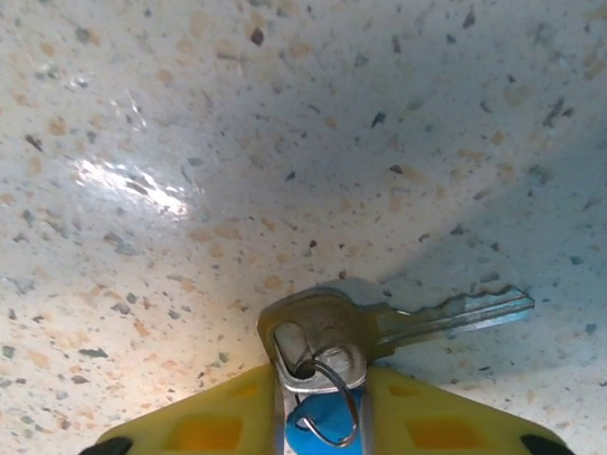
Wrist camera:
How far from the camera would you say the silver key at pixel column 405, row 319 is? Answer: 86 millimeters.
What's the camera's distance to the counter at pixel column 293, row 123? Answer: The camera is 69 millimeters from the counter at pixel column 293, row 123.
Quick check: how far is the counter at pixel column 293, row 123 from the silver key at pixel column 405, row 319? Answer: I get 44 millimeters.
